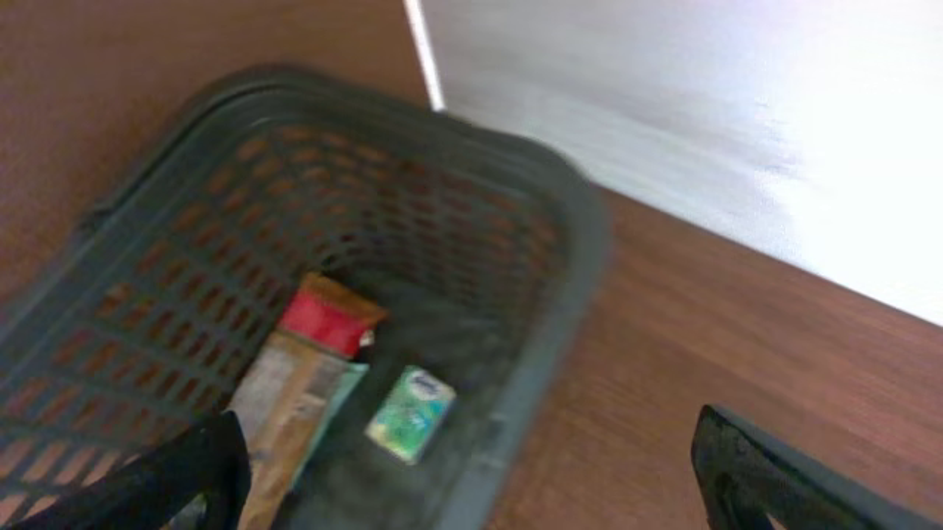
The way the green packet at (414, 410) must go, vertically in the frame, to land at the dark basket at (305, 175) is up.
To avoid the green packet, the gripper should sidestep right.
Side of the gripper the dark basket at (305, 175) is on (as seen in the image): left
